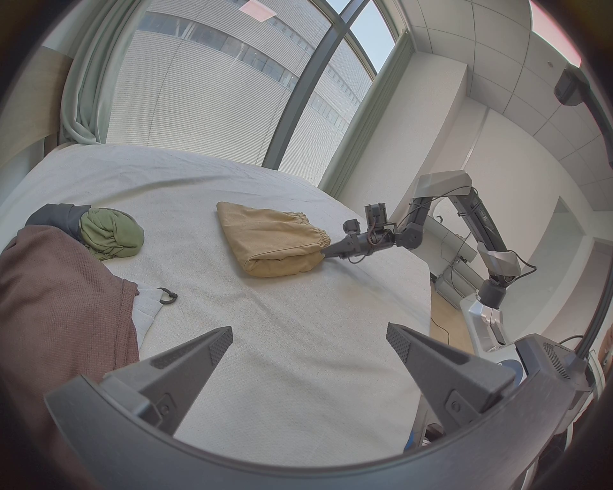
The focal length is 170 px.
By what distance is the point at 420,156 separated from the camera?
1576mm

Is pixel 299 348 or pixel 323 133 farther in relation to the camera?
pixel 323 133

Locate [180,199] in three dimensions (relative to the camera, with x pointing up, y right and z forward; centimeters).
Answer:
(12.3, -33.6, 37.1)

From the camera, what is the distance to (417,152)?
1.587m

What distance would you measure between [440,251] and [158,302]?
298.5 centimetres

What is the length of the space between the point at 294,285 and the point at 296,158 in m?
1.582

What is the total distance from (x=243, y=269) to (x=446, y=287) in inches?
101.01

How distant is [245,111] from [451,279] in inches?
116.40

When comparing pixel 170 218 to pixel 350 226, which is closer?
pixel 170 218

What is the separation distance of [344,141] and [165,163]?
69.61 inches

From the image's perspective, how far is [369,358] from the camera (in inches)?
9.39

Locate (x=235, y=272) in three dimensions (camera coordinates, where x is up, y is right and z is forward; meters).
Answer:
(-0.049, -0.123, 0.277)

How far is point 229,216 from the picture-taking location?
0.366m

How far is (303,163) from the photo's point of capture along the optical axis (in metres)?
1.672

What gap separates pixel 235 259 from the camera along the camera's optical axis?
0.302 meters

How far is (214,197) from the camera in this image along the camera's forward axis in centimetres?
46.1

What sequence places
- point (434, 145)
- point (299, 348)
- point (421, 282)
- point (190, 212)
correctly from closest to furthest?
point (299, 348) → point (190, 212) → point (421, 282) → point (434, 145)

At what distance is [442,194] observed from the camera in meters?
0.309

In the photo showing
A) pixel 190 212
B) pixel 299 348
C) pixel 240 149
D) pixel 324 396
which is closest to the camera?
pixel 324 396

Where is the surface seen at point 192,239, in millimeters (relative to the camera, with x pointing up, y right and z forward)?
(11, -222, 285)

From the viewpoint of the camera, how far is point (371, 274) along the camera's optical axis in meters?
0.503

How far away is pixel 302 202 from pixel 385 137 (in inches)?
70.78

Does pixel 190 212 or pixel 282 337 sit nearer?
pixel 282 337
